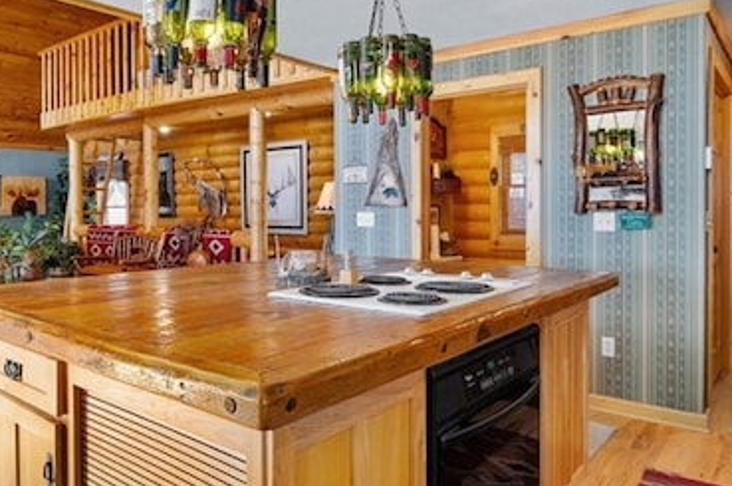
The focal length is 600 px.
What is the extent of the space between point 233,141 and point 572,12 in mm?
6047

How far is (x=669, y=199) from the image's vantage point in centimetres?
364

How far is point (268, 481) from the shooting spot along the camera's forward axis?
1.08m

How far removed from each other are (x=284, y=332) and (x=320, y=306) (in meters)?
0.38

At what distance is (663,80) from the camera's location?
11.8 ft

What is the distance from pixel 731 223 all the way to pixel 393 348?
442 centimetres

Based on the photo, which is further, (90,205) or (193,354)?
(90,205)

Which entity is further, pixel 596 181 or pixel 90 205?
pixel 90 205

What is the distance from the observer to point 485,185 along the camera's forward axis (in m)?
7.20

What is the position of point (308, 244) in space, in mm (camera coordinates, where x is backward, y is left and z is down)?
(-8282, 817, 16)

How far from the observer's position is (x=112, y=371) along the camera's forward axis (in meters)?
1.18

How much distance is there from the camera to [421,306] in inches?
65.6

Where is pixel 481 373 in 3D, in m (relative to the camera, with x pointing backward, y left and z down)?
(-1.74, -0.30, 0.35)

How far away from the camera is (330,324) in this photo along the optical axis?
1.46m

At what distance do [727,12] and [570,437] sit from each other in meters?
2.76

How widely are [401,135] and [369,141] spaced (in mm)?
283

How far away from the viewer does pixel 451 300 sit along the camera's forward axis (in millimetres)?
1795

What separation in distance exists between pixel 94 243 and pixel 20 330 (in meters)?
6.50

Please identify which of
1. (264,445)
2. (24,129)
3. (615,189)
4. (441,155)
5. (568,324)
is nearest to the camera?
(264,445)

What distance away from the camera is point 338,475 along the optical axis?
1257 mm

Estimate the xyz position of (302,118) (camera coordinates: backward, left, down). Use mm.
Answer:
(-8137, 888, -1719)

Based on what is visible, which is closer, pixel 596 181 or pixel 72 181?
pixel 596 181

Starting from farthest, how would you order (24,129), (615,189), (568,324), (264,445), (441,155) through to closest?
(24,129)
(441,155)
(615,189)
(568,324)
(264,445)
